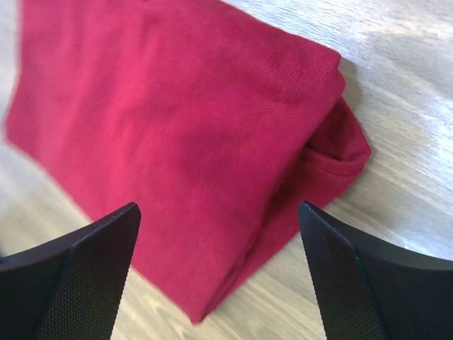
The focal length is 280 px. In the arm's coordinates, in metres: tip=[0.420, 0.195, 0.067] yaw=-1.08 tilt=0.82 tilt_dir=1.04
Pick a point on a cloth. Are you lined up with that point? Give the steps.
Cloth: pixel (186, 109)
Spot straight below the gripper: (242, 194)
Gap right in the image: about -0.037 m
Gap up in the image: about 0.053 m
Image right, in the arm's axes = (cos(yaw), sin(yaw)) = (cos(-1.08), sin(-1.08)) = (0.471, -0.882)
Image up, in the arm's axes = (-sin(yaw), cos(yaw)) = (0.882, 0.471)
Move = gap right * image right + gap up * image up = -0.037 * (0.471, -0.882) + 0.053 * (0.882, 0.471) = (0.029, 0.058) m
New position = tip + move = (0.420, 0.195) + (0.029, 0.058) = (0.449, 0.253) m
Length of the move = sqrt(0.029^2 + 0.058^2) = 0.065 m
Lined up (within 0.02 m)? 0.065 >= 0.02, so no
